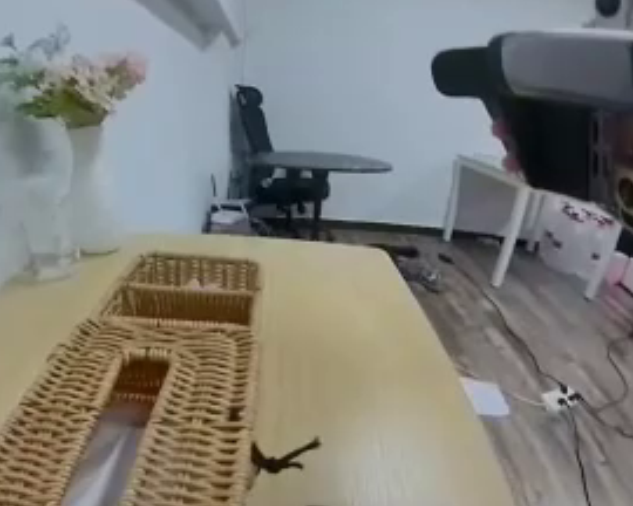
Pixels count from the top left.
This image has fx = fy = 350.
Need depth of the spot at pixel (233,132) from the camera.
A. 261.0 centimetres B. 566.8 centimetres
A
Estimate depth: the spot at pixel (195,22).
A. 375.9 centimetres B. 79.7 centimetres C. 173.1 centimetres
C
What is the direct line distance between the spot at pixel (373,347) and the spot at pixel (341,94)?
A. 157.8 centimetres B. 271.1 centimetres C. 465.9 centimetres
B
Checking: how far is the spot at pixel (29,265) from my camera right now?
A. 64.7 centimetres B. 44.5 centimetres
B
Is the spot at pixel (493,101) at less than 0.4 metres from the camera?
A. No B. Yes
B
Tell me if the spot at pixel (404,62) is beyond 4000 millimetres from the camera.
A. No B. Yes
A
